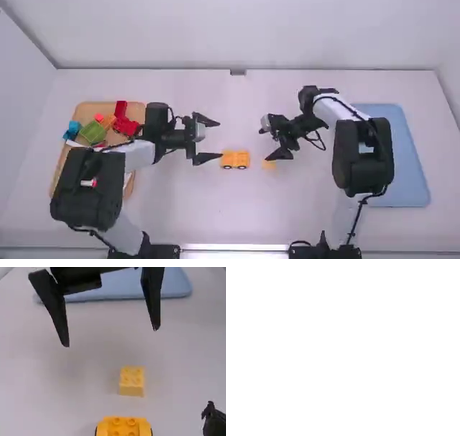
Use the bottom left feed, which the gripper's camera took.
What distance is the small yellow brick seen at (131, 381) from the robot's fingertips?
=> About 19.6 centimetres
